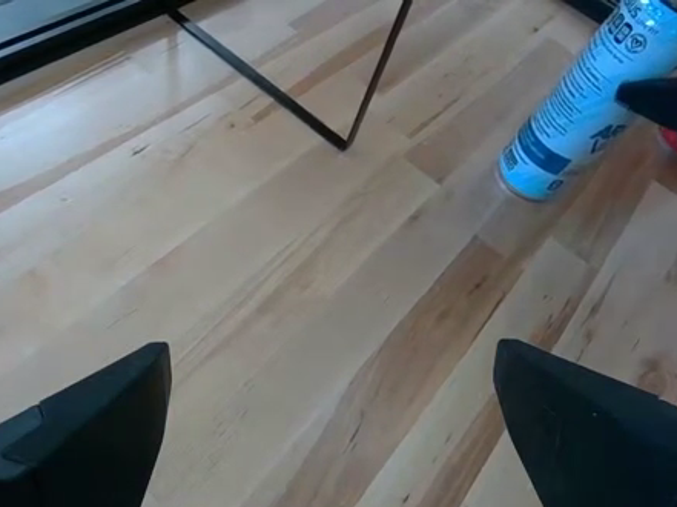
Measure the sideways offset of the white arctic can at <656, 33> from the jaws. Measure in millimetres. Right by 193 millimetres.
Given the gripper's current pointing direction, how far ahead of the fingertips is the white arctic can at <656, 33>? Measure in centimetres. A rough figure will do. 21 centimetres.
